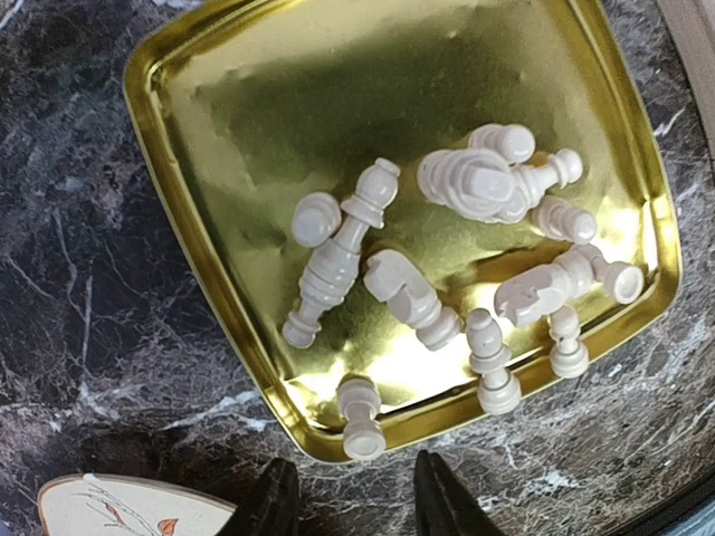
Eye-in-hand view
Q: Distance from camera: which is greater, the gold tray at x=225, y=101 or point x=530, y=504?
A: Point x=530, y=504.
Q: Distance from camera: which is greater, point x=543, y=447 or point x=664, y=294?
A: Point x=543, y=447.
Q: Distance from camera: which is greater, point x=140, y=394 or point x=333, y=257?
A: Point x=140, y=394.
